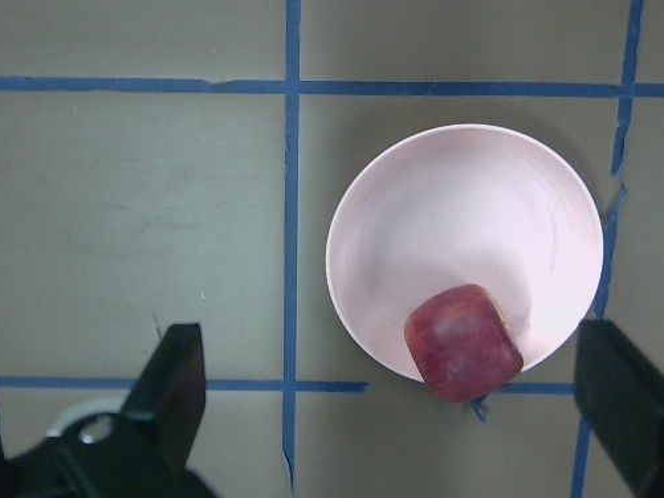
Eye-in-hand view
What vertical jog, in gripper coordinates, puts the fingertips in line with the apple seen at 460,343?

Down 11.5 centimetres

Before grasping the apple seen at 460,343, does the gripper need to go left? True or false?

False

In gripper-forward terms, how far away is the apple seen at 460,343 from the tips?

23.6 centimetres

